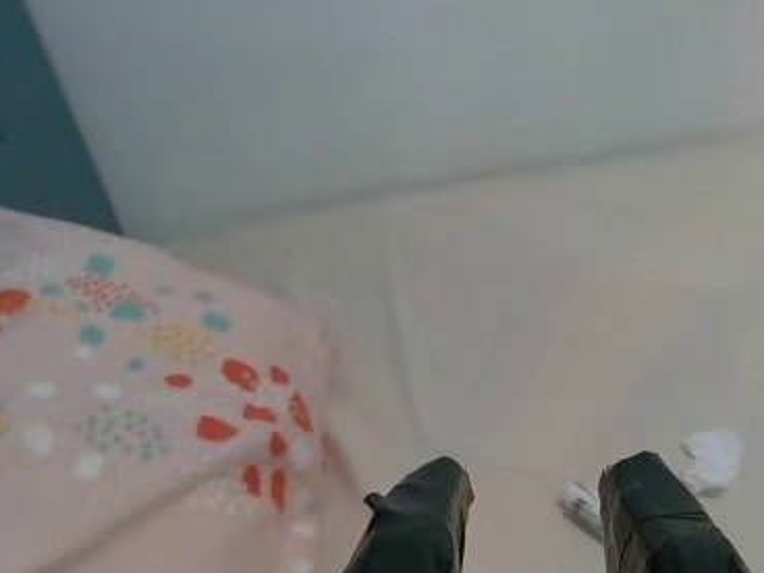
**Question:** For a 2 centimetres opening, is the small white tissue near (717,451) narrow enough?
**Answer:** no

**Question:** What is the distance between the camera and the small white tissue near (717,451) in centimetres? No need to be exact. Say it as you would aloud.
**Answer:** sixty-four centimetres

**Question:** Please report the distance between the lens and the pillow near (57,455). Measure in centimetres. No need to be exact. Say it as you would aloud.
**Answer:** fifty centimetres

